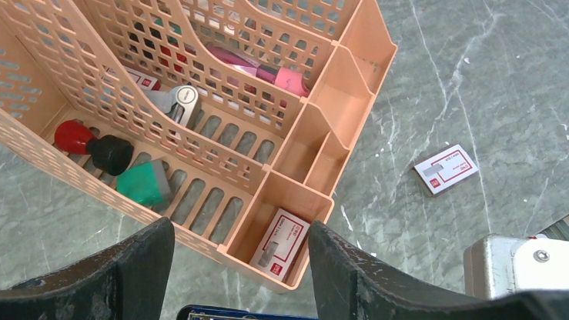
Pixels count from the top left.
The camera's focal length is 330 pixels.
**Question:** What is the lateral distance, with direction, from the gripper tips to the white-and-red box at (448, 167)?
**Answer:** 0.231 m right.

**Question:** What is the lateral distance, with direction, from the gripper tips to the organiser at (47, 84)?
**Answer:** 0.215 m left.

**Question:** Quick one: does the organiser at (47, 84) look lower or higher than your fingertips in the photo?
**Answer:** Higher.

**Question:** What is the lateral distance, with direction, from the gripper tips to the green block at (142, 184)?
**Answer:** 0.111 m left.

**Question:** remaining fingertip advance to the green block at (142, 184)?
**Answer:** 0.138 m.

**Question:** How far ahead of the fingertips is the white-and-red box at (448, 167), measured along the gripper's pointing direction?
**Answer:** 0.182 m.

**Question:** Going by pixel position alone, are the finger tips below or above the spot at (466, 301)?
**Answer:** Above.

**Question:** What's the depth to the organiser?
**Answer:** 0.348 m.

